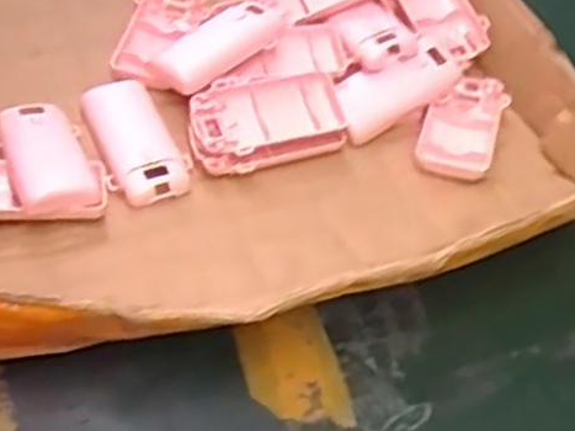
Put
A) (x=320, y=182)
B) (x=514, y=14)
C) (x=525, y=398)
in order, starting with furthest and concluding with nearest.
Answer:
(x=514, y=14), (x=320, y=182), (x=525, y=398)

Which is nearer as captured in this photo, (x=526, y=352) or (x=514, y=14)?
(x=526, y=352)

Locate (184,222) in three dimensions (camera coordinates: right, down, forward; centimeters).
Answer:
(-6.0, 0.4, 48.8)

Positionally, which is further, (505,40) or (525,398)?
(505,40)

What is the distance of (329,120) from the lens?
526mm

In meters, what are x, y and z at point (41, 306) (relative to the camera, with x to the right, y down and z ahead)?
(-0.110, 0.040, 0.375)

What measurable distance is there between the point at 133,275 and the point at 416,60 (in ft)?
0.79

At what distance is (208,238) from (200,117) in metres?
0.08

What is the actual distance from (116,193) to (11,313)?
133 mm

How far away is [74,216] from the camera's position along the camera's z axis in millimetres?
466

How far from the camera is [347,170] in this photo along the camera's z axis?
52.5 centimetres

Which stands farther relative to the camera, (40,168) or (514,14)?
(514,14)

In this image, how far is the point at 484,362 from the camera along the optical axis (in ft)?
1.57

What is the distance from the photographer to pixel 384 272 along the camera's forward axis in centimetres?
43.0

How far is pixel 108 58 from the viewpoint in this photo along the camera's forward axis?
53.7 cm

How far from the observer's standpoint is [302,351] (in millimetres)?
458

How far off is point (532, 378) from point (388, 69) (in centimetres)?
21.2

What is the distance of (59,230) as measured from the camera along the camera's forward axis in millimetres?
465

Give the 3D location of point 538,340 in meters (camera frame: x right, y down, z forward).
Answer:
(0.141, 0.070, 0.489)

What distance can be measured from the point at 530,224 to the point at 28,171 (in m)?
0.29

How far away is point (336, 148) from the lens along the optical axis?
531 mm

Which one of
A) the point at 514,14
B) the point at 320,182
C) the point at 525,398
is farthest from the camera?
the point at 514,14

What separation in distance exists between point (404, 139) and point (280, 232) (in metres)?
0.12
